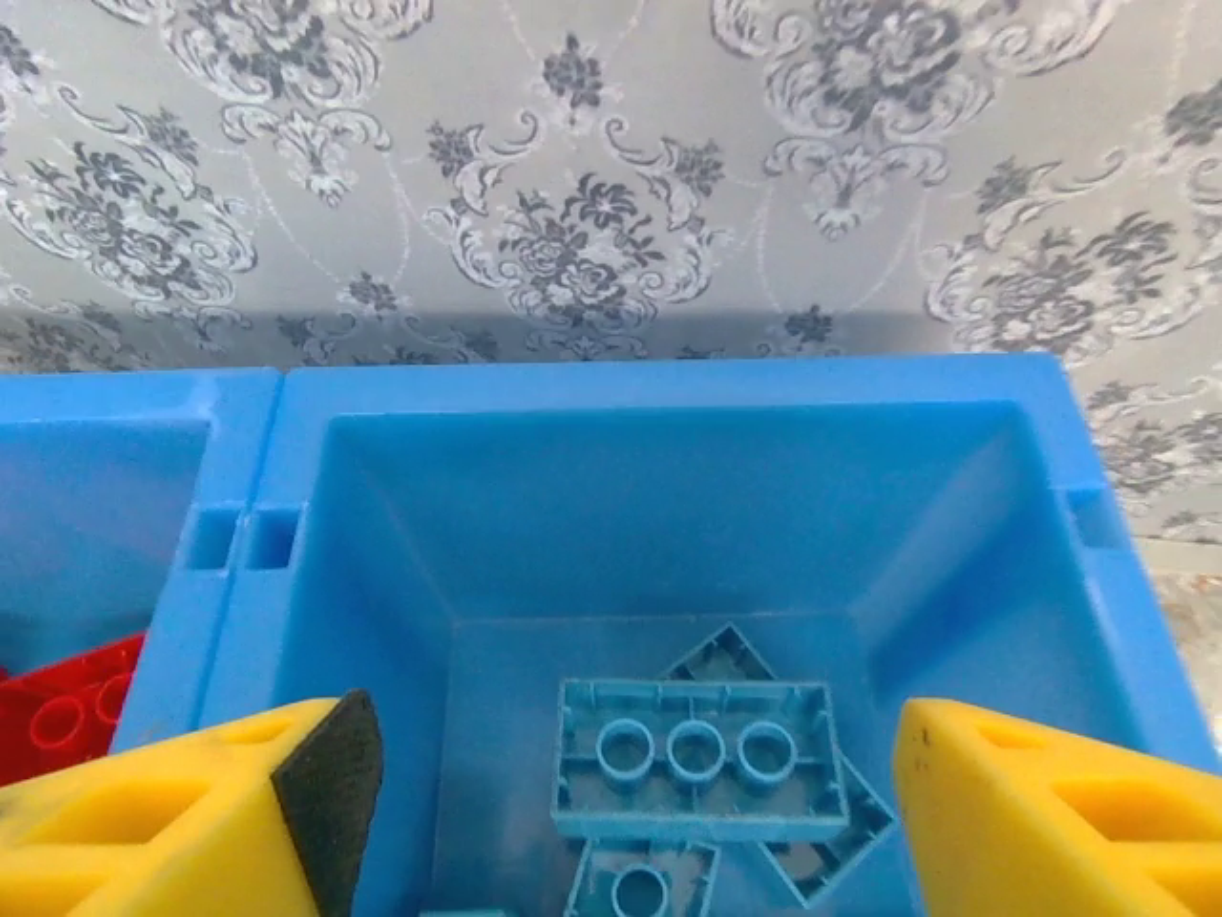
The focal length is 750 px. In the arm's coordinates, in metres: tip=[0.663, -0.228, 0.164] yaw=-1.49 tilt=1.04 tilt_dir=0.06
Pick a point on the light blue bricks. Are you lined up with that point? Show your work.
Light blue bricks: at (697, 755)
Where the gripper would land if lowered straight down: (619, 839)
Error right in the image ≈ 0.019 m
Error up in the image ≈ 0.019 m
Image right, in the arm's axes = (cos(yaw), sin(yaw)) = (cos(-1.49), sin(-1.49)) = (0.081, -0.997)
Image up, in the arm's axes = (-sin(yaw), cos(yaw)) = (0.997, 0.081)
Move = error right × image right + error up × image up = 0.019 × (0.081, -0.997) + 0.019 × (0.997, 0.081) = (0.020, -0.017) m
New position = tip + move = (0.663, -0.228) + (0.020, -0.017) = (0.683, -0.245) m
Length of the move = √(0.020² + (-0.017)²) = 0.026 m
Lined up (within 0.02 m)? 0.026 ≥ 0.02, so no
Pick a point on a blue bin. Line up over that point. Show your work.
Blue bin: at (669, 383)
Where the gripper would land if lowered straight down: (619, 839)
Error right in the image ≈ 0.008 m
Error up in the image ≈ 0.070 m
Image right, in the arm's axes = (cos(yaw), sin(yaw)) = (cos(-1.49), sin(-1.49)) = (0.081, -0.997)
Image up, in the arm's axes = (-sin(yaw), cos(yaw)) = (0.997, 0.081)
Move = error right × image right + error up × image up = 0.008 × (0.081, -0.997) + 0.070 × (0.997, 0.081) = (0.070, -0.002) m
New position = tip + move = (0.663, -0.228) + (0.070, -0.002) = (0.733, -0.230) m
Length of the move = √(0.070² + (-0.002)²) = 0.070 m
Lined up before moving (within 0.02 m)? 0.070 ≥ 0.02, so no
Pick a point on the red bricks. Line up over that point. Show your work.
Red bricks: at (58, 717)
Where the gripper would land if lowered straight down: (619, 839)
Error right in the image ≈ -0.148 m
Error up in the image ≈ 0.029 m
Image right, in the arm's axes = (cos(yaw), sin(yaw)) = (cos(-1.49), sin(-1.49)) = (0.081, -0.997)
Image up, in the arm's axes = (-sin(yaw), cos(yaw)) = (0.997, 0.081)
Move = error right × image right + error up × image up = -0.148 × (0.081, -0.997) + 0.029 × (0.997, 0.081) = (0.017, 0.150) m
New position = tip + move = (0.663, -0.228) + (0.017, 0.150) = (0.680, -0.078) m
Length of the move = √(0.017² + 0.150²) = 0.151 m
Lined up before moving (within 0.02 m)? 0.151 ≥ 0.02, so no
